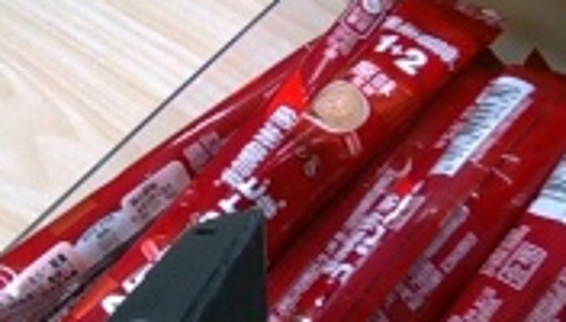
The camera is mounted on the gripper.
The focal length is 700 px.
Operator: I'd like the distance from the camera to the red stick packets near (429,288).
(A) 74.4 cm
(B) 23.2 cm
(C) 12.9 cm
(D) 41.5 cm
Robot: (C)
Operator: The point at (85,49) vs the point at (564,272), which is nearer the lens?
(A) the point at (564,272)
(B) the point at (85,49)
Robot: (A)
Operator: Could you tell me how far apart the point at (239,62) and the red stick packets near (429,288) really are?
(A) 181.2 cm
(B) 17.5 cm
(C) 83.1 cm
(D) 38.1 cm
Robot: (B)
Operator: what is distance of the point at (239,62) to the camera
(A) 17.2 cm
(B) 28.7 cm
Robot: (B)
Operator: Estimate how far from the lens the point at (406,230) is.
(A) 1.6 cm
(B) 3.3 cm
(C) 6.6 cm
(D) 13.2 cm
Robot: (D)
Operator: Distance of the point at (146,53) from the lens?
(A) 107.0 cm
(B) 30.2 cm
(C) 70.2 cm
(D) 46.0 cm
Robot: (B)
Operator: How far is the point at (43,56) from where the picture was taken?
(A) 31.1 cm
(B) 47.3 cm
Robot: (A)
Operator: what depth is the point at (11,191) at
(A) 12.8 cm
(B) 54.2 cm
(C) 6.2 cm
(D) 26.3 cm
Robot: (D)
